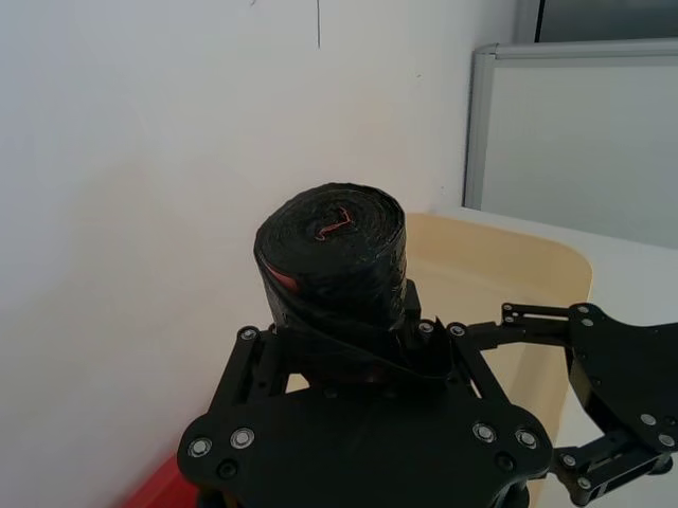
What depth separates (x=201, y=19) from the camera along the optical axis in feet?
0.888

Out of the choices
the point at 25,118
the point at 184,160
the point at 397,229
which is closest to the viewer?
the point at 397,229

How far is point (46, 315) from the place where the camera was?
0.234m

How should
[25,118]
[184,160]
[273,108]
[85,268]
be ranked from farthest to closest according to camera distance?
[273,108]
[184,160]
[85,268]
[25,118]

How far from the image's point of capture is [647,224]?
2.327ft

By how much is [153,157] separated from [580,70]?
26.13 inches

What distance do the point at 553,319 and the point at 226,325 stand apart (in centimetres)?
26.3

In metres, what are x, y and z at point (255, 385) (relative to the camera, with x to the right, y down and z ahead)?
(-0.028, 0.045, 0.143)

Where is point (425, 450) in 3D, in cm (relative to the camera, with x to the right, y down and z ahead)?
(2.3, 5.2, 11.0)

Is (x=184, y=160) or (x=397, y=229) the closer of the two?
(x=397, y=229)

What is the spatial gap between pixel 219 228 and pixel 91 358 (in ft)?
0.430

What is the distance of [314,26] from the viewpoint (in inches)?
14.11

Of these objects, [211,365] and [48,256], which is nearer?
[48,256]

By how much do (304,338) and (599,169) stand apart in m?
0.742

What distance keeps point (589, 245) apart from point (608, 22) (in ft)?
1.920

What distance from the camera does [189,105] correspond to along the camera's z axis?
0.281m

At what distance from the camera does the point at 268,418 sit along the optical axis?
12.1 cm

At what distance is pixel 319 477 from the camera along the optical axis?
10.5cm

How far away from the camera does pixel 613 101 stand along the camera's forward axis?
2.118 feet

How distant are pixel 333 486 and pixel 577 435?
394 mm

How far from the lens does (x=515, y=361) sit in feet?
1.485

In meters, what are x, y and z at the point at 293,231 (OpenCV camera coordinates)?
(-0.014, -0.008, 0.134)

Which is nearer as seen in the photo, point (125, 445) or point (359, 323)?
point (359, 323)
